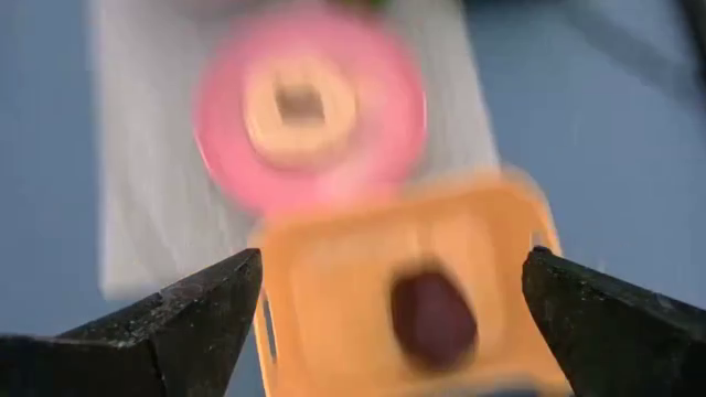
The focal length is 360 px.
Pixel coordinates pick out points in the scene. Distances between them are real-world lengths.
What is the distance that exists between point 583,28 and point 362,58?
226mm

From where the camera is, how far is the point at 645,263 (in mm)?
307

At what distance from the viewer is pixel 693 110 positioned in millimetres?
330

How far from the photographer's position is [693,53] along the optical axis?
1.113 feet

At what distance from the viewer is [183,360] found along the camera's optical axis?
0.220 feet

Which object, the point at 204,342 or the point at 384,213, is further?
the point at 384,213

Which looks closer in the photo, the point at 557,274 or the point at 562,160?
the point at 557,274

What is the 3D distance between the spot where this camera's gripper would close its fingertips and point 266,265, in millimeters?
172

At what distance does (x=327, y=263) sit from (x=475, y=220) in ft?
0.42

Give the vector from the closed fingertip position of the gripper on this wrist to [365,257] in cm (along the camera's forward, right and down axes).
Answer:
(19.8, 0.0, 3.1)

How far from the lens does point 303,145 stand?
0.31 metres

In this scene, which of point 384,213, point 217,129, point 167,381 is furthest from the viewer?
point 217,129

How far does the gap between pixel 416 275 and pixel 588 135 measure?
21.5cm

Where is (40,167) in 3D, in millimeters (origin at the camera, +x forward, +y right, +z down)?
(321, -287, -31)

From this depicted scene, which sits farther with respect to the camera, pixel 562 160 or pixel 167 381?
pixel 562 160

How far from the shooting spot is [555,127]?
0.33 metres

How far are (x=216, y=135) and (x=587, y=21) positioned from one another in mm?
376

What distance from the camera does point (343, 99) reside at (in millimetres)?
321

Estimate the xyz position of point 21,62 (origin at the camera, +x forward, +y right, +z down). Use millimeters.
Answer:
(338, -320, -133)

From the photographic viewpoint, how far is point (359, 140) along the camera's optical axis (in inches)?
12.49

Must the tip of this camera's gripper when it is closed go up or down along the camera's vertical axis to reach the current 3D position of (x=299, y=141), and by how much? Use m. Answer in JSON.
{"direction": "up", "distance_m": 0.069}

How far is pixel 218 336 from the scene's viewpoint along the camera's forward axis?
0.08 m

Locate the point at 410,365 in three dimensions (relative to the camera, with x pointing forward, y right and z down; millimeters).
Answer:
(274, 44, 128)

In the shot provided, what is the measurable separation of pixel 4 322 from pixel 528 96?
0.51 meters

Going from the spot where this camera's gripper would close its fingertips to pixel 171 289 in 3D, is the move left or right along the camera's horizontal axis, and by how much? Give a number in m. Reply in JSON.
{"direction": "left", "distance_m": 0.050}

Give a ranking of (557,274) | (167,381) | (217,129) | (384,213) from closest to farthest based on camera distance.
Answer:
(167,381) < (557,274) < (384,213) < (217,129)

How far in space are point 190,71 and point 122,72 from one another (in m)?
0.07
